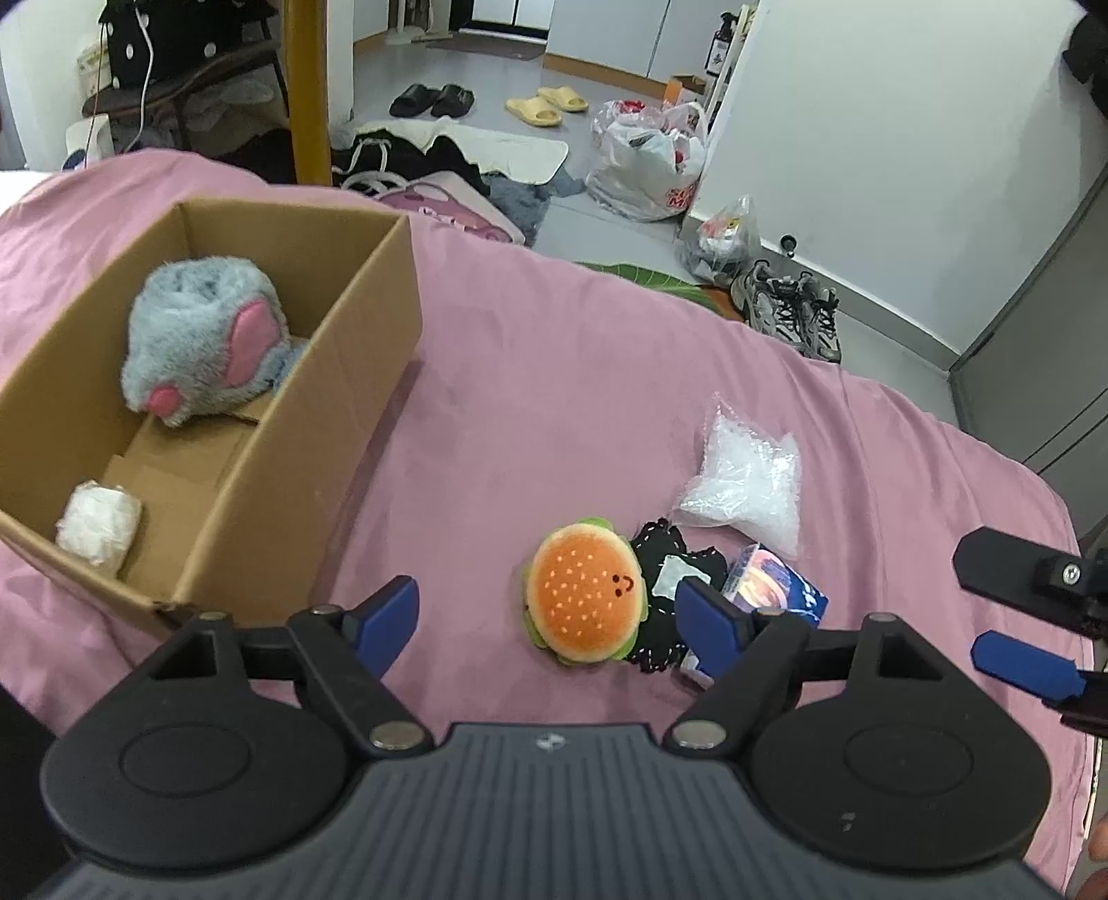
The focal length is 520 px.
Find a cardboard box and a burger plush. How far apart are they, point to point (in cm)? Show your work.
Cardboard box: pixel (240, 495), depth ≈ 12.6 cm
Burger plush: pixel (582, 582), depth ≈ 20.1 cm
Difference across the image ≈ 10.7 cm
Depth difference = 20.1 - 12.6 = 7.5 cm
Distance = √(difference across the image² + depth difference²) = √(10.7² + 7.5²) = 13.1 cm
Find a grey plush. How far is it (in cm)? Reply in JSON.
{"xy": [182, 313], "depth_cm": 18.6}
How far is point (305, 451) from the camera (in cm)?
16.3
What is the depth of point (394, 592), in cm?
12.8
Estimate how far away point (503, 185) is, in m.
1.159
